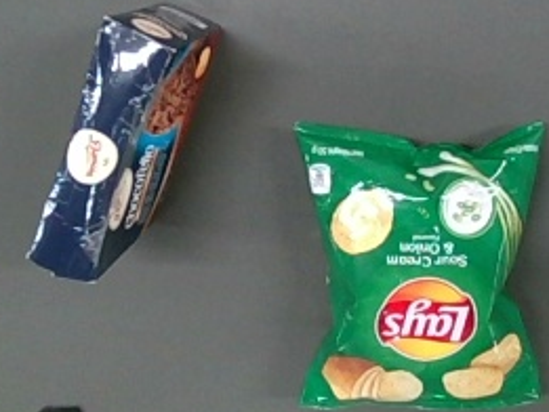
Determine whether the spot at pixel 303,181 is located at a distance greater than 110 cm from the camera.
Nope
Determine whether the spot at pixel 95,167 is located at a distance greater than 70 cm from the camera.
Nope
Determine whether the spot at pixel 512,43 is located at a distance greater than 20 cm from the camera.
Yep
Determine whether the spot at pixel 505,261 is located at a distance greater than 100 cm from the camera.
Nope
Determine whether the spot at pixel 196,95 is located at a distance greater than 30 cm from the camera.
Yep
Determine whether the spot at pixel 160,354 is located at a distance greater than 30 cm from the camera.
Yep
